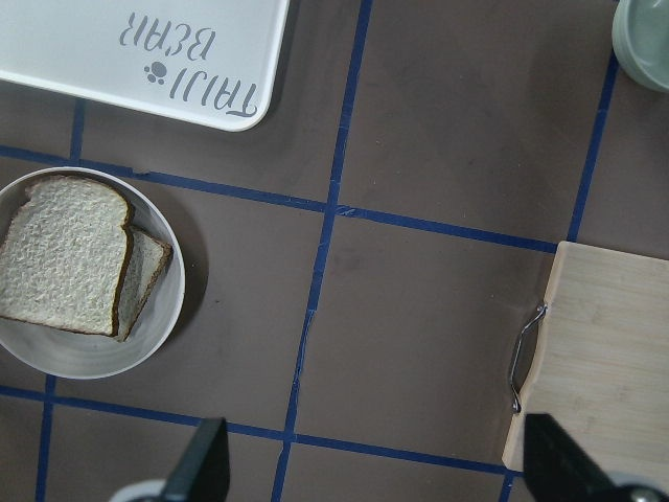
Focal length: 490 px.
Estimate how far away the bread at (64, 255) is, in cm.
43.5
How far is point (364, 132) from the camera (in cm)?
46.0
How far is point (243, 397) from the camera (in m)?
0.50
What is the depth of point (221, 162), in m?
0.46
